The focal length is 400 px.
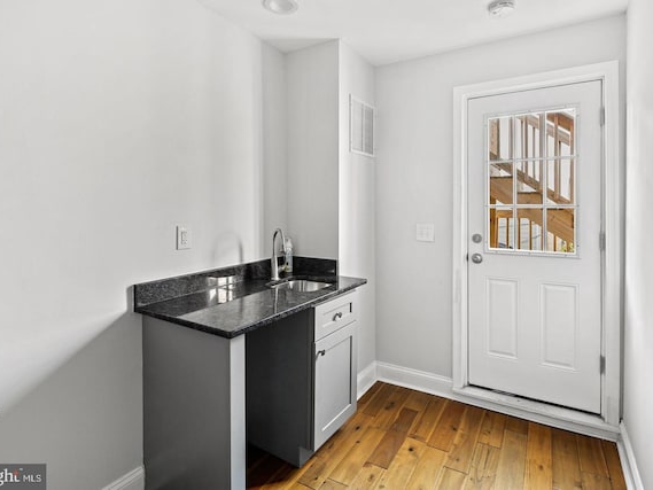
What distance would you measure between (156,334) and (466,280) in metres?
1.93

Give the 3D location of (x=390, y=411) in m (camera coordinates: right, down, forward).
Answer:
(0.41, 1.07, 2.59)

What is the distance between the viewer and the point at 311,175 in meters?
2.65

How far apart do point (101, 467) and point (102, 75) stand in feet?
5.37

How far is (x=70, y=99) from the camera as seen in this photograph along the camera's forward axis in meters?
1.57

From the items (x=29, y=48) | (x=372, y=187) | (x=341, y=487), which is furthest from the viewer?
(x=372, y=187)

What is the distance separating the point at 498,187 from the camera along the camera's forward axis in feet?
8.47

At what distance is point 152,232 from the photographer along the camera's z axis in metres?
1.90

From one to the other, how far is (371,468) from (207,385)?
98 centimetres

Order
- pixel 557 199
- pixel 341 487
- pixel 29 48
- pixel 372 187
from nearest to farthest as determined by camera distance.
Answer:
pixel 29 48
pixel 341 487
pixel 557 199
pixel 372 187

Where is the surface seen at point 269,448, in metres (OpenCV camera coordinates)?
(-0.30, 1.07, 2.14)

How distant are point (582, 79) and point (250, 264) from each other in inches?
86.9

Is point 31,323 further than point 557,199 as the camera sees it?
No

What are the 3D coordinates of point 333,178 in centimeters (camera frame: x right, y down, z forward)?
(4, -42, 256)

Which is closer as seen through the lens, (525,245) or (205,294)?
(205,294)

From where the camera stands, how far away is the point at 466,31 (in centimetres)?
240

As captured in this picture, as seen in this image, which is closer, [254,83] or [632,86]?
[632,86]

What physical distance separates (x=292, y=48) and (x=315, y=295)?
1.66m

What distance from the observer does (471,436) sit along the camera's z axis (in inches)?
90.5

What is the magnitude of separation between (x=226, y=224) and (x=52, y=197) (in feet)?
2.98

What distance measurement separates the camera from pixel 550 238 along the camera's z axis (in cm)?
243

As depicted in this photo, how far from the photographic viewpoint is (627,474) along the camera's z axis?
1.91 meters

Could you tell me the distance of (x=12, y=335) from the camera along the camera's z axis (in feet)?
4.73
